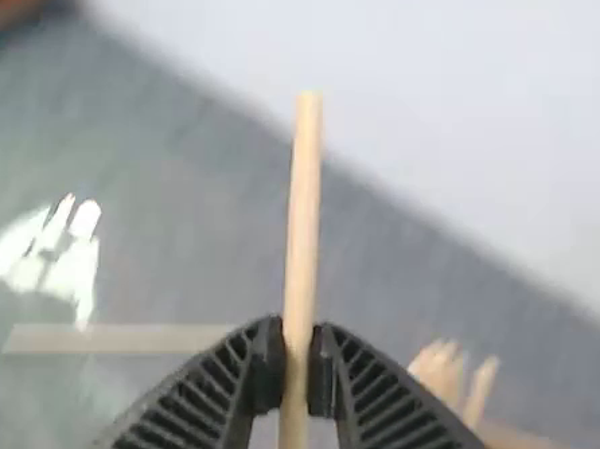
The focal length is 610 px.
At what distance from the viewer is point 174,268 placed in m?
0.45

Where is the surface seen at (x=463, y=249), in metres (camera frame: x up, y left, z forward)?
(-0.020, -0.128, 0.476)

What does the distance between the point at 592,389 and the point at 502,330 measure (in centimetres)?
7.1

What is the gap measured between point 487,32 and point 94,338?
0.32 m

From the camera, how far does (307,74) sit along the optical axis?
48.2 centimetres

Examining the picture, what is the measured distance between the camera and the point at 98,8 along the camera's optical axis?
57.8 cm

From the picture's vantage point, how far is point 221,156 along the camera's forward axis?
50.8cm

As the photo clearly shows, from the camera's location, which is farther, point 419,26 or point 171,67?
point 171,67

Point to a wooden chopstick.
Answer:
(299,211)

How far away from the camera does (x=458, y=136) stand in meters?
0.44

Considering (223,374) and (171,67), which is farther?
(171,67)

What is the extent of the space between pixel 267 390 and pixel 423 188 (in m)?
0.40

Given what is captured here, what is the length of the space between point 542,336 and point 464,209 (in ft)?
0.37

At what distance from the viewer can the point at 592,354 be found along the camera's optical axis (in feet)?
1.43

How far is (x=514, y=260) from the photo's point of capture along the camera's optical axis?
1.555 ft

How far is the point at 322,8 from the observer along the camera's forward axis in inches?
17.03

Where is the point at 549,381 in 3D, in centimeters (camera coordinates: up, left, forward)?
(-10.9, -17.3, 42.0)
